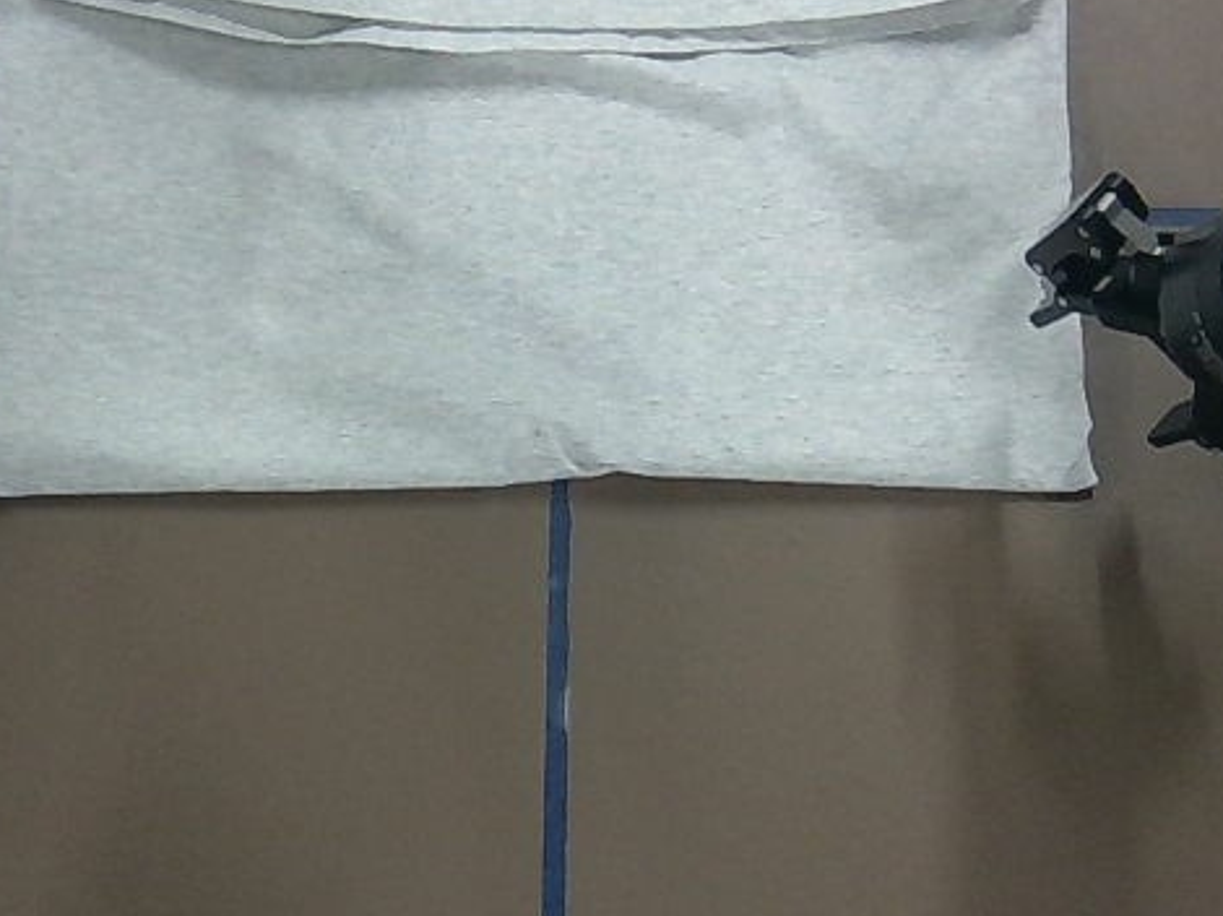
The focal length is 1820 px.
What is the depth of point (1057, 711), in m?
0.82
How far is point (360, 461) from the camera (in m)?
0.84
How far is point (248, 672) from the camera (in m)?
0.82
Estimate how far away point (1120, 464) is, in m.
0.85
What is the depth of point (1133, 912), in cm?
78.8
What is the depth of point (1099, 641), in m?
0.83
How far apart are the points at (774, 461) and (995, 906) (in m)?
0.22
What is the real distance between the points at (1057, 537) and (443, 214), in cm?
33.1
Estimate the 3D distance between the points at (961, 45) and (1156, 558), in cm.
27.9
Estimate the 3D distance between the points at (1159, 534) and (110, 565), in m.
0.48
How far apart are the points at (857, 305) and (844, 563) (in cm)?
12.7
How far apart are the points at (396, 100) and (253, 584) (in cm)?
25.9
